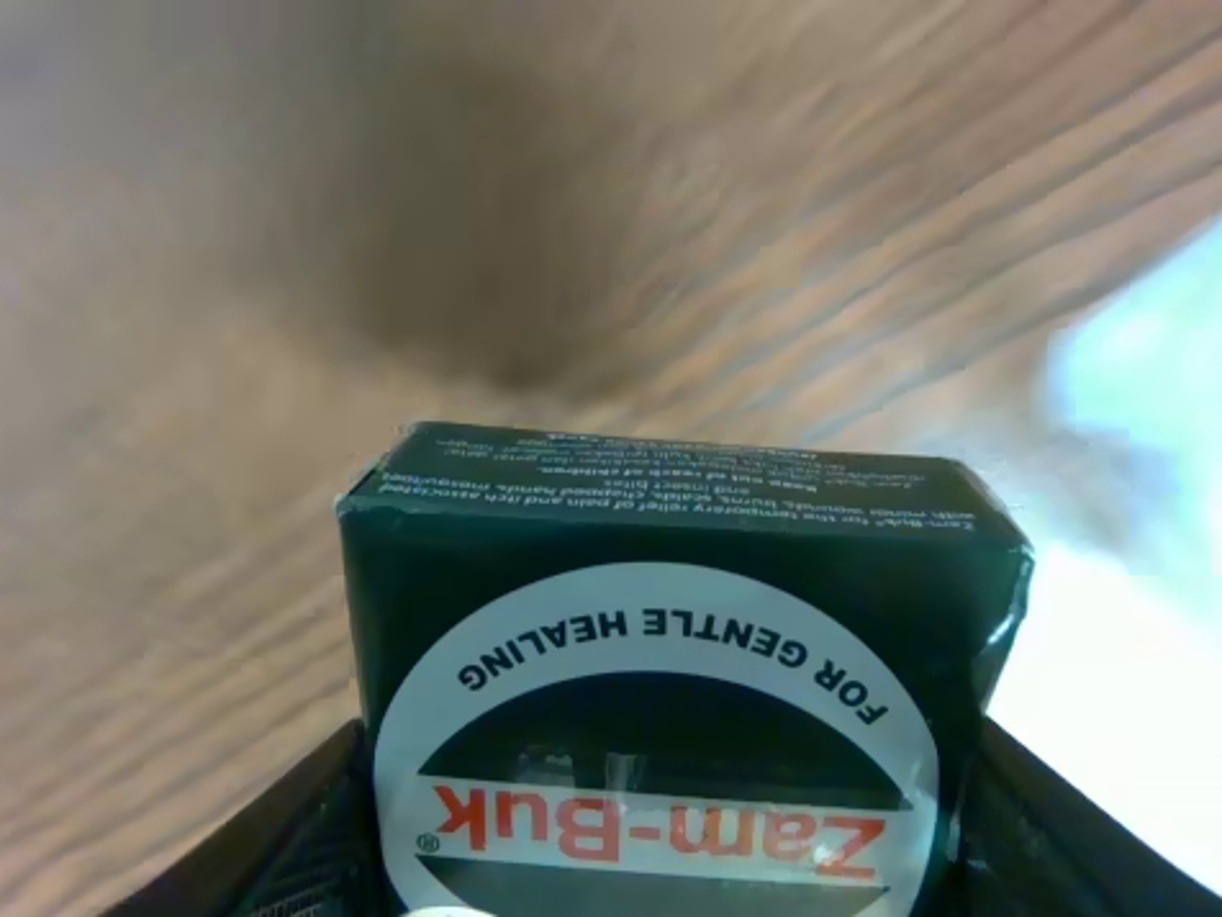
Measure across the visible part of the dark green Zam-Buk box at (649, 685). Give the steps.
Physical span ≈ 5.6 cm
Edges: (361, 665), (981, 709)
Apparent span = √((981 − 361)² + (709 − 665)²) = 622 px
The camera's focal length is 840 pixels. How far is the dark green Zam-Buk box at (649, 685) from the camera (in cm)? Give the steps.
Distance from the camera = focal length × physical span / apparent span = 840 × 5.6 / 622 = 7.6 cm
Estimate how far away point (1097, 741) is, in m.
0.208
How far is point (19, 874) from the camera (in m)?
0.259
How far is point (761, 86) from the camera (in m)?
0.198
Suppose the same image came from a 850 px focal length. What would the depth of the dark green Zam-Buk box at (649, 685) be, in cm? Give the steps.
Distance from the camera = focal length × physical span / apparent span = 850 × 5.6 / 622 = 7.7 cm
